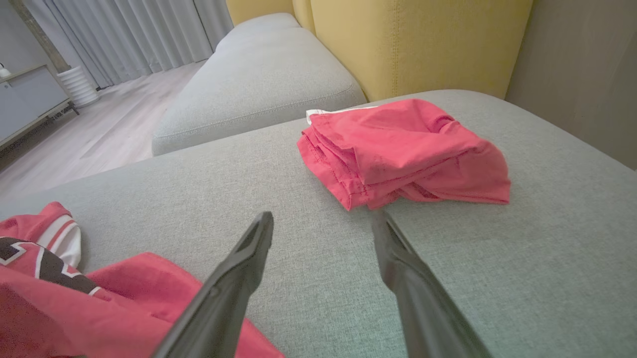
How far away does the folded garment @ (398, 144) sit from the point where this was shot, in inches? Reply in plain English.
The z-distance from the camera to the folded garment @ (398, 144) is 8in.

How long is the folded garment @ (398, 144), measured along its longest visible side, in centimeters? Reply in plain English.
End to end, the folded garment @ (398, 144) spans about 17cm.

